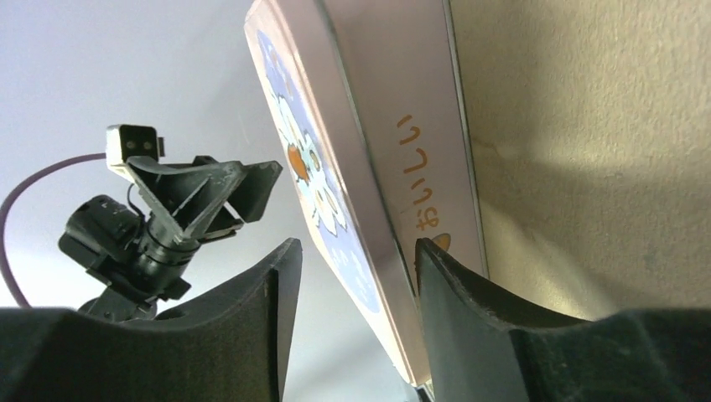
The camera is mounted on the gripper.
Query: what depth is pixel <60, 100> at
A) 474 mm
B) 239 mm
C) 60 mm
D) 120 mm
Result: A
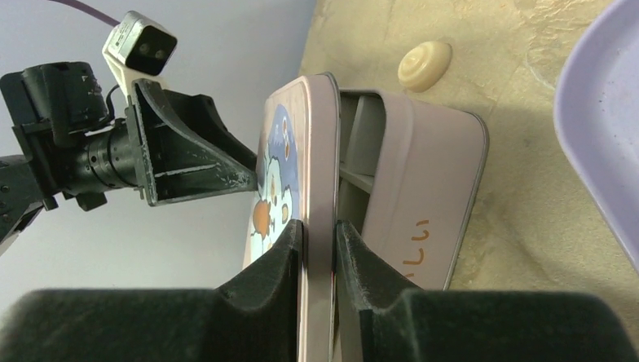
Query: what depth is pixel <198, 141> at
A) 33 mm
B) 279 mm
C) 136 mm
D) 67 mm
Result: B
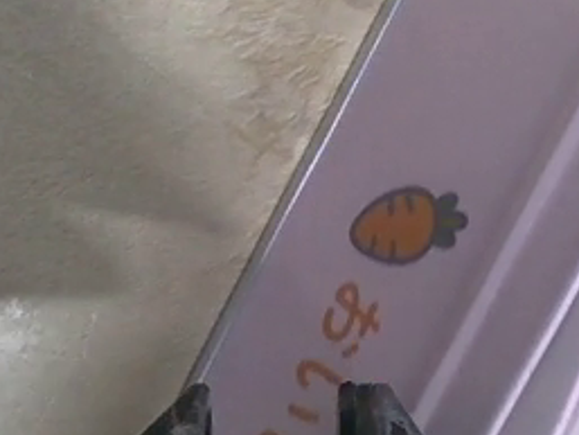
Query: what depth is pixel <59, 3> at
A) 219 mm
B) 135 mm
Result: B
